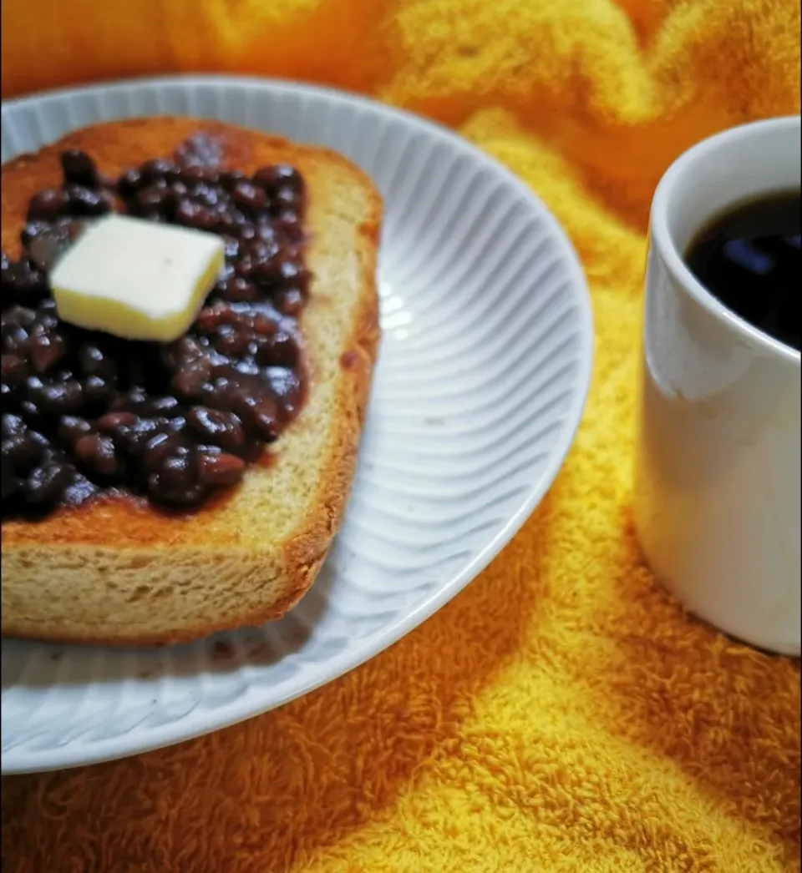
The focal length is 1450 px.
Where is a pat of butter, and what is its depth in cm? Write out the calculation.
Pixel: (137, 279)
Endpoints: (52, 287), (221, 266)
Size in pixels = √((221 − 52)² + (287 − 266)²) = 170 px
Physical size ≈ 3.5 cm
Depth = focal length × physical size ÷ size in pixels = 1450 × 3.5 ÷ 170 = 29.9 cm
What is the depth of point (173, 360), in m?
0.291
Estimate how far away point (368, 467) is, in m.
0.317
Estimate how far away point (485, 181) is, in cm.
35.9
